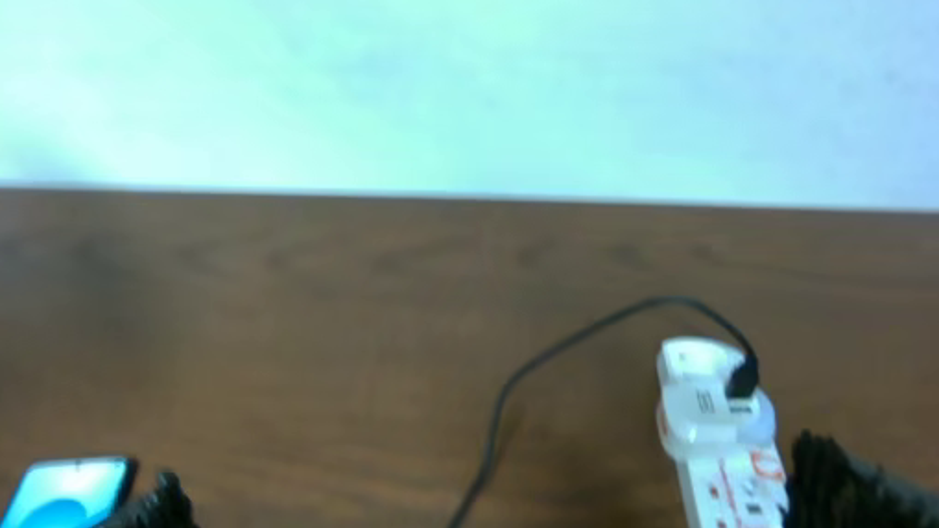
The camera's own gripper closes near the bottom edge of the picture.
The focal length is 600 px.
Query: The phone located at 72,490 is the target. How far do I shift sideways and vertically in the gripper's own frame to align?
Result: Left by 27.1 centimetres, down by 21.3 centimetres.
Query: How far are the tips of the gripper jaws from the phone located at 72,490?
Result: Roughly 41.9 centimetres.
